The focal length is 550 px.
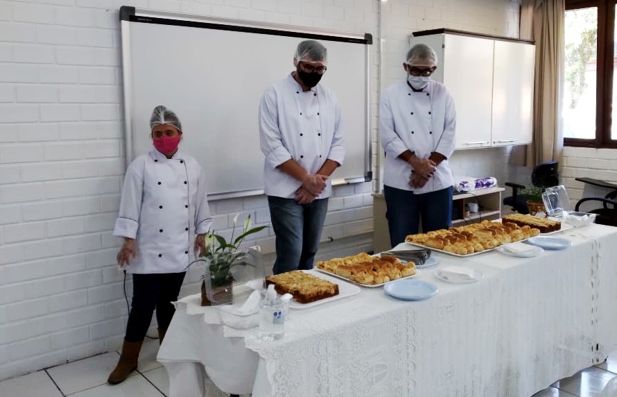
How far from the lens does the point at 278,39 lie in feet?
12.5

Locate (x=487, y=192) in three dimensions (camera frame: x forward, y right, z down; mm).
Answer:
(4766, 1544, -51)

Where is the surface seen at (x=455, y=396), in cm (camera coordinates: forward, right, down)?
(205, 54, 74)

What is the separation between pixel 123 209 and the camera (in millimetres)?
2814

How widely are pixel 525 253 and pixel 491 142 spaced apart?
3.05m

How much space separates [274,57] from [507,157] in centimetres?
318

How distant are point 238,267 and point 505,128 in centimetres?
419

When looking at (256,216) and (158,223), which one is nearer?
(158,223)

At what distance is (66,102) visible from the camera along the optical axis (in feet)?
9.85

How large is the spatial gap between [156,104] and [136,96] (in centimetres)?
13

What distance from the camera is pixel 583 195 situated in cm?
539

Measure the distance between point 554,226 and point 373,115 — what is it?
202cm

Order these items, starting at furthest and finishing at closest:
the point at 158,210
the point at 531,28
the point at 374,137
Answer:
the point at 531,28
the point at 374,137
the point at 158,210

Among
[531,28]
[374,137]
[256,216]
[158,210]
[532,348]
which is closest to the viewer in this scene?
[532,348]

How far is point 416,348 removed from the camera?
1.91m

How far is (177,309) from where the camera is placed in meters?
1.94

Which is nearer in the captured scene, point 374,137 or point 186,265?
point 186,265

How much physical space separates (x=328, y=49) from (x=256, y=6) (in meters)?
0.67

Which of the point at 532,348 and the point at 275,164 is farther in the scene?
the point at 275,164

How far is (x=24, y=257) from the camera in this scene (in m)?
2.96

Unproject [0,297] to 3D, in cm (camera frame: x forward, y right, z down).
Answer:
(290, -162, 52)

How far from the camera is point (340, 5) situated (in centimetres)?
420

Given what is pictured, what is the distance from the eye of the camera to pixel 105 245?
322cm
